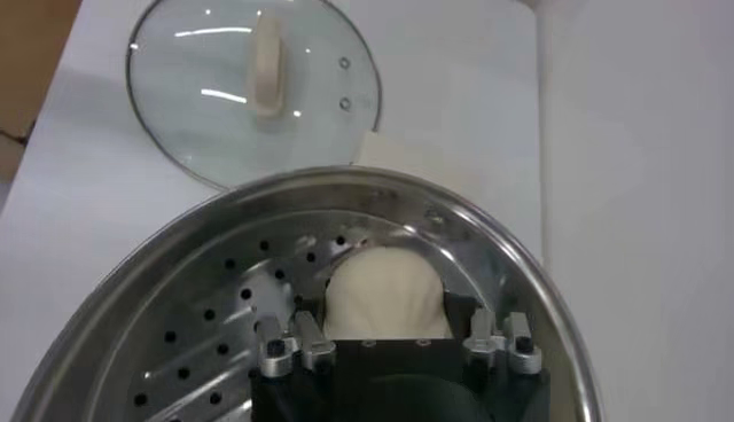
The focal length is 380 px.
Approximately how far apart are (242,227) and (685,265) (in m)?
0.41

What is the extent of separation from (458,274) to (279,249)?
132mm

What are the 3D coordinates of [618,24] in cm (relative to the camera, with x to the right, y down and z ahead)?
(32.7, -25.4, 49.1)

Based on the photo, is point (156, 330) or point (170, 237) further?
point (156, 330)

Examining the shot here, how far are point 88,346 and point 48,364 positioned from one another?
0.02m

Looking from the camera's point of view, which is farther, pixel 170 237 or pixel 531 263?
pixel 531 263

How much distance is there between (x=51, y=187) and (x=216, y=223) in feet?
0.87

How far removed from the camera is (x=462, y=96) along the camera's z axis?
52.6 cm

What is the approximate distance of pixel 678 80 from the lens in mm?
408

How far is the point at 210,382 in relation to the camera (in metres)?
0.23

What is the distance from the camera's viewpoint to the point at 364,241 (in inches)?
10.93

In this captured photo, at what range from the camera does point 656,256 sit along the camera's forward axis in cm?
39.5

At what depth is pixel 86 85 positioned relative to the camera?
384 mm

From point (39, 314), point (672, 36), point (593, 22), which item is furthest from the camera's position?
point (593, 22)

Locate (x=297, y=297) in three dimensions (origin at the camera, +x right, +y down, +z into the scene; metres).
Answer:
(-0.049, 0.054, 0.256)

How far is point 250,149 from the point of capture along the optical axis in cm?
42.0

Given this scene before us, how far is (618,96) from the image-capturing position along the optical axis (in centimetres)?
47.3

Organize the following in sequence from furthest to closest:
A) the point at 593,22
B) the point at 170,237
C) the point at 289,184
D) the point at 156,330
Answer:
1. the point at 593,22
2. the point at 156,330
3. the point at 289,184
4. the point at 170,237

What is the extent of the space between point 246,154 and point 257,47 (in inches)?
4.36

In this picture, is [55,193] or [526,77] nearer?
[55,193]

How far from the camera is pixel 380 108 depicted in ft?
1.58

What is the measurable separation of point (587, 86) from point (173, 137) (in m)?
0.53

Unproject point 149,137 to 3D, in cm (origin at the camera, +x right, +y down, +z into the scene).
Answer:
(-23.0, -8.4, 39.1)
